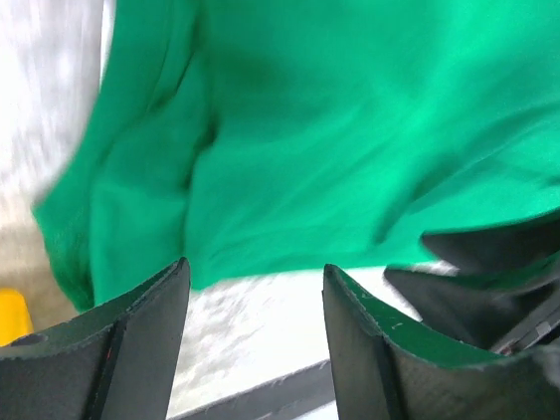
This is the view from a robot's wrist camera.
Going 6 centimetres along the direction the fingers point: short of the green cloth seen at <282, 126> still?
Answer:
yep
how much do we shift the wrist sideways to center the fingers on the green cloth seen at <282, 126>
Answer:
The side-to-side move that centers the gripper on the green cloth seen at <282, 126> is 1.1 centimetres right.
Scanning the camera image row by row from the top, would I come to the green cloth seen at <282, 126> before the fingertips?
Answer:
Yep.
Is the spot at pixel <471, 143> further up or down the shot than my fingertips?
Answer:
The spot at pixel <471, 143> is further up in the shot.
